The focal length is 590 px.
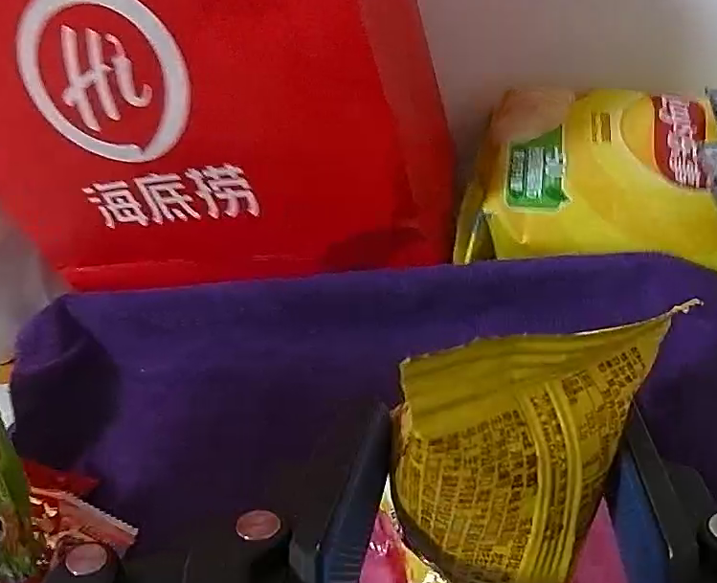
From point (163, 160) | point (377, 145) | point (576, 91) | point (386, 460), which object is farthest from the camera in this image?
point (576, 91)

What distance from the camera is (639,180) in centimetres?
24.0

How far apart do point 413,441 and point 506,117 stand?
0.23 meters

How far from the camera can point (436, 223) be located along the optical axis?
255mm

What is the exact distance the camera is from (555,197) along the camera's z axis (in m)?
0.25

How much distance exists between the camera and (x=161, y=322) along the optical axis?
30.2 centimetres

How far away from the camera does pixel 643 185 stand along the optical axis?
23.8 centimetres

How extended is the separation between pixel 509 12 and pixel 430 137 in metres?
0.09

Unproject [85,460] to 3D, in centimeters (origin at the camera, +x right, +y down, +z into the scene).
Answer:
(-15.0, 8.9, 28.3)

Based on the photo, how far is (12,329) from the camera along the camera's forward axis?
1.117 feet

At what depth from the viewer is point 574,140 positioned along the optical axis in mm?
257

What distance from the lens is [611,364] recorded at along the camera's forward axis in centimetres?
9.6

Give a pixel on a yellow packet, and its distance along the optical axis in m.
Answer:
(522,457), 0.093 m

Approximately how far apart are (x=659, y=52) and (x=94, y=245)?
1.061 feet

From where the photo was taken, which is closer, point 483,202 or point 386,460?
point 386,460

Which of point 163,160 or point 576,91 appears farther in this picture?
point 576,91

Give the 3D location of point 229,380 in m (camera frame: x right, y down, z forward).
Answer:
(-0.065, 0.044, 0.287)

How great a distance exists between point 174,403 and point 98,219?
98mm
